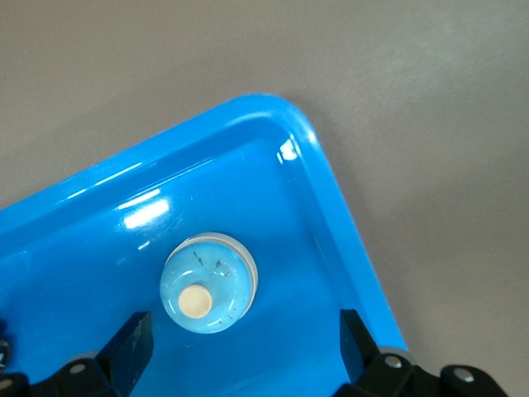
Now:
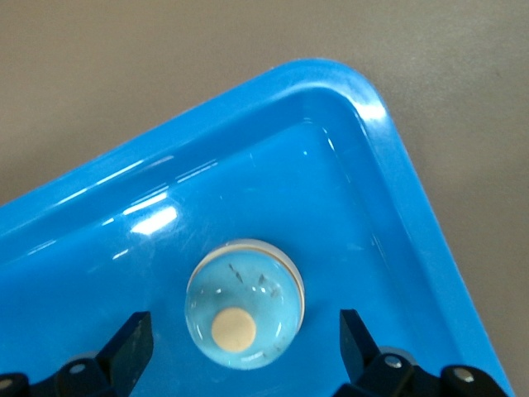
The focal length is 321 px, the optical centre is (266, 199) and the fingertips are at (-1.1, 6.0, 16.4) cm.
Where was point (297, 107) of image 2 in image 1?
[250, 130]
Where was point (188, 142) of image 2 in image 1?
[164, 155]
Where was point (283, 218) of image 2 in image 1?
[241, 216]
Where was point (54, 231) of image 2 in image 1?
[61, 223]
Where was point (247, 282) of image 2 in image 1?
[207, 266]
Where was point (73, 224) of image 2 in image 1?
[74, 217]
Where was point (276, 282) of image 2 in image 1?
[230, 266]
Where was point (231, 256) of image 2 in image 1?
[196, 246]
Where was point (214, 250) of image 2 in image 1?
[185, 240]
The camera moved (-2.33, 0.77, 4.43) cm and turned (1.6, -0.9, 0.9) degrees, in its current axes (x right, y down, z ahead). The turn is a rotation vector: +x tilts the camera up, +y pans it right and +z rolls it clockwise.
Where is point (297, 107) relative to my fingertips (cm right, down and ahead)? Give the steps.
Same point in image 1: (250, 130)
Lens distortion: small
Without the rotation = (250, 130) rotated by (-1.6, 0.9, -0.9) degrees = (254, 140)
Parallax in x = 254 - 297 = -43 px
Pixels from centre = 254 - 266 = -12 px
Depth = (focal length × move right - pixels from centre × move ahead) / parallax = (321 × (-2.33) - (-12) × 4.43) / (-43) = (-747.93 - (-53.16)) / (-43) = -694.77 / (-43) = 16.2 cm
Right of the camera = (x - centre x) × depth / focal length = (297 - 266) × 16.2 / 321 = 1.6 cm
Down from the camera = (y - centre y) × depth / focal length = (107 - 199) × 16.2 / 321 = -4.6 cm
From the fingertips = (right, down, depth) - fingertips = (1.6, -4.6, 16.2) - (-1.1, 6.0, 16.4) = (2.7, -10.6, -0.2) cm
Would closing now pinch that exact spot? no
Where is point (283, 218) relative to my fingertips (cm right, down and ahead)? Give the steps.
Same point in image 1: (241, 216)
Lens distortion: small
Without the rotation = (241, 216) rotated by (-1.6, 0.9, -0.9) degrees = (246, 225)
Parallax in x = 246 - 283 = -37 px
Pixels from centre = 246 - 266 = -20 px
Depth = (focal length × move right - pixels from centre × move ahead) / parallax = (321 × (-2.33) - (-20) × 4.43) / (-37) = (-747.93 - (-88.6)) / (-37) = -659.33 / (-37) = 17.8 cm
Right of the camera = (x - centre x) × depth / focal length = (283 - 266) × 17.8 / 321 = 0.9 cm
Down from the camera = (y - centre y) × depth / focal length = (218 - 199) × 17.8 / 321 = 1.1 cm
From the fingertips = (right, down, depth) - fingertips = (0.9, 1.1, 17.8) - (-1.1, 6.0, 16.4) = (2.0, -4.9, 1.4) cm
Would closing now pinch that exact spot? no
